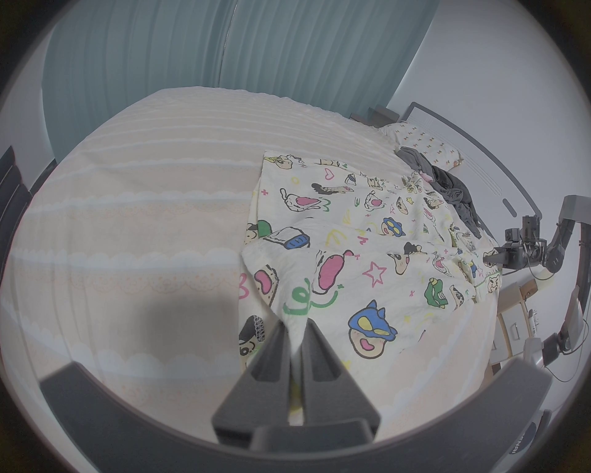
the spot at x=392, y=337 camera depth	4.1 in
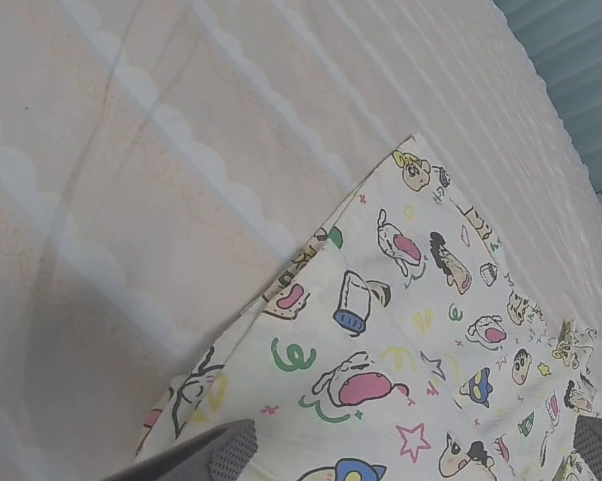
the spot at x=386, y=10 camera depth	14.8 in
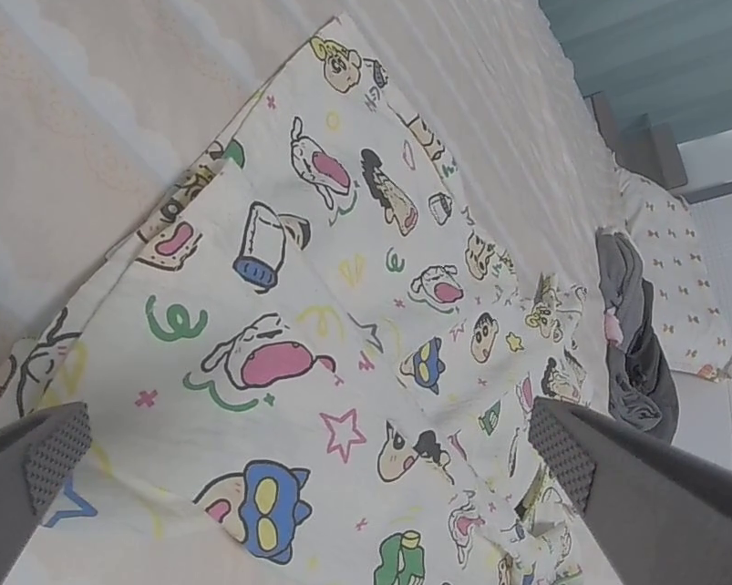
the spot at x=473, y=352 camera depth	14.8 in
